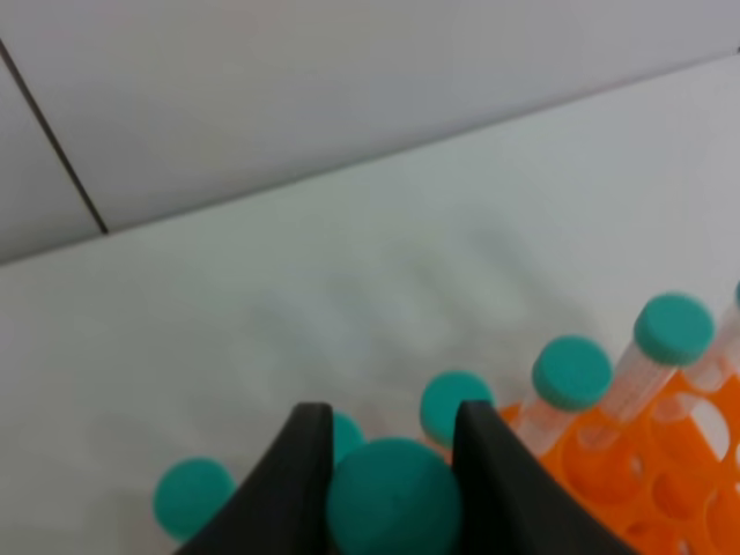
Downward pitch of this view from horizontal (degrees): 58
